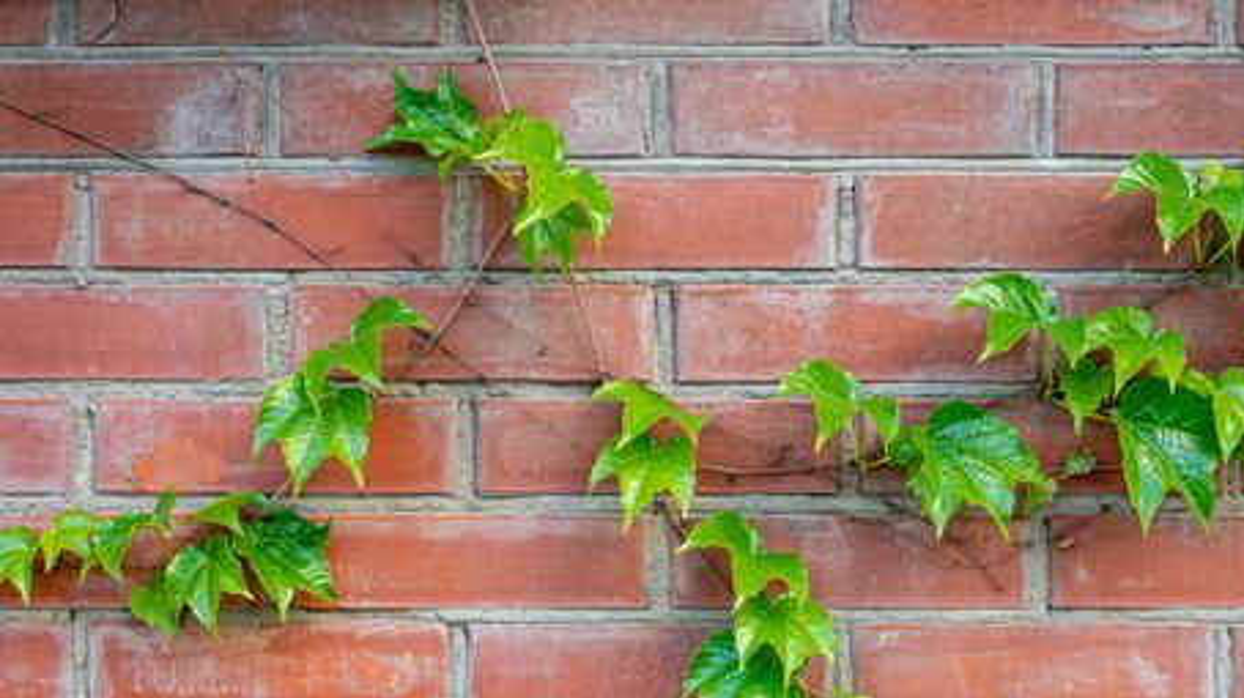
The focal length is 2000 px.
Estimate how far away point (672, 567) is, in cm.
130.8
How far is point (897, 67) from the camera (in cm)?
129.6
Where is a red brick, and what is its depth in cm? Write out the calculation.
Position in the image: (532, 86)
Endpoints: (286, 102), (645, 102)
Size in the image = 645 − 286 = 359 px
Physical size ≈ 23.3 cm
Depth = focal length × physical size ÷ size in the image = 2000 × 23.3 ÷ 359 = 129.8 cm
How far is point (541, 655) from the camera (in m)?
1.31
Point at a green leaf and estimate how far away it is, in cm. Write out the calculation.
Position in the image: (1168, 447)
Endpoints: (1152, 379), (1207, 526)
Size in the image = √((1207 − 1152)² + (526 − 379)²) = 157 px
Physical size ≈ 10.1 cm
Depth = focal length × physical size ÷ size in the image = 2000 × 10.1 ÷ 157 = 128.7 cm
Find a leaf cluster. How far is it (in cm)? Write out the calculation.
Position in the image: (508, 165)
Endpoints: (395, 86), (604, 236)
Size in the image = √((604 − 395)² + (236 − 86)²) = 257 px
Physical size ≈ 16.3 cm
Depth = focal length × physical size ÷ size in the image = 2000 × 16.3 ÷ 257 = 126.8 cm
